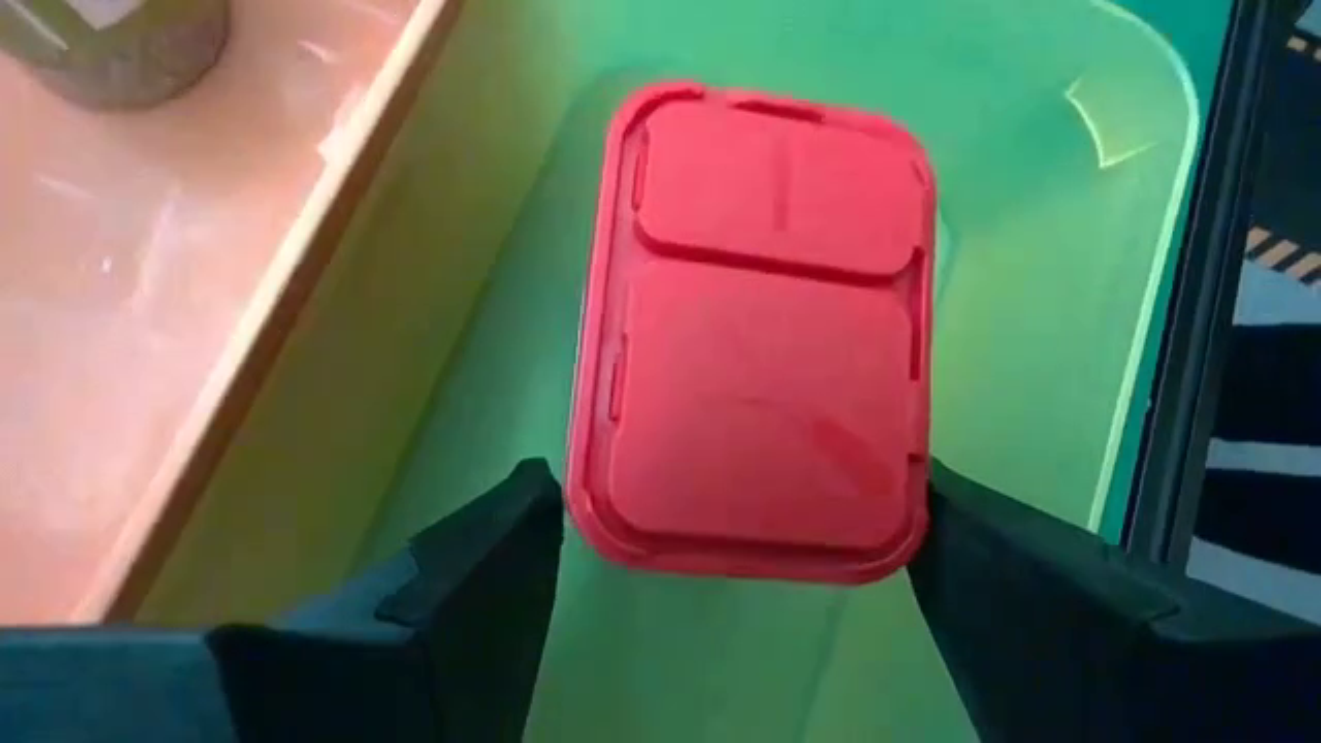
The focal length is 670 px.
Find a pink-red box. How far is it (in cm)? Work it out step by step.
Position in the image: (754, 333)
Opposite edges: (742, 576), (772, 98)
Size in pixels = √((772 - 742)² + (576 - 98)²) = 479 px
Physical size ≈ 6.6 cm
Distance = focal length × physical size / size in pixels = 670 × 6.6 / 479 = 9.2 cm
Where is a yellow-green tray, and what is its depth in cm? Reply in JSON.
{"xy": [1053, 230], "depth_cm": 15.1}
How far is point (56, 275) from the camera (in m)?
0.150
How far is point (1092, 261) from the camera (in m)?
0.137
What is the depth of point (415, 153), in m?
0.107
